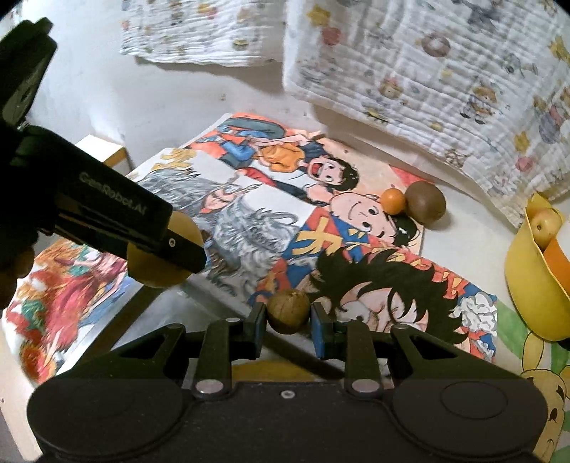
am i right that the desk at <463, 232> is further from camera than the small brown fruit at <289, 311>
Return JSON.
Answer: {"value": true}
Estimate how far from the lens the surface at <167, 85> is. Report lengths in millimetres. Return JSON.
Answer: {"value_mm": 515}
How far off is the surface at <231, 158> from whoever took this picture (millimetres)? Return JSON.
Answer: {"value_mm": 373}
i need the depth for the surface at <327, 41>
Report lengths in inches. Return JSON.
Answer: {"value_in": 10.1}
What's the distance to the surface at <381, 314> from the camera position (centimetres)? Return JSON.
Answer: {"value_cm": 24.5}
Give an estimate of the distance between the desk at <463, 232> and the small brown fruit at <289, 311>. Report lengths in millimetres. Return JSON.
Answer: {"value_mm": 333}
